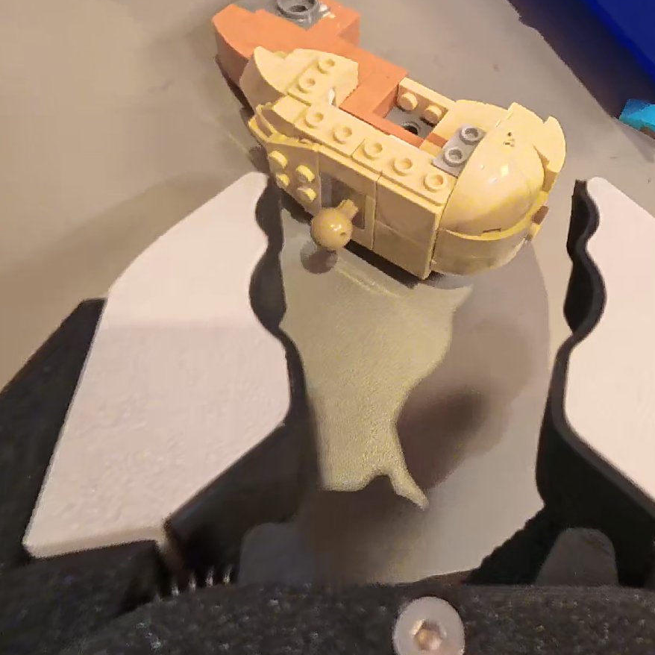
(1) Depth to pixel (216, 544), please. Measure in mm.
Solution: about 75 mm
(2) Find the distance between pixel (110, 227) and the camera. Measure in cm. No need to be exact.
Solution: about 18 cm
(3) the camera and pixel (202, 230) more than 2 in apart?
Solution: yes
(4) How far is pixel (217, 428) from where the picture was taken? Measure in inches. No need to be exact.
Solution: about 3 in
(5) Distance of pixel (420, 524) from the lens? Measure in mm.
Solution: about 159 mm
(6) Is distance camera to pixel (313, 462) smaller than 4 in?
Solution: no
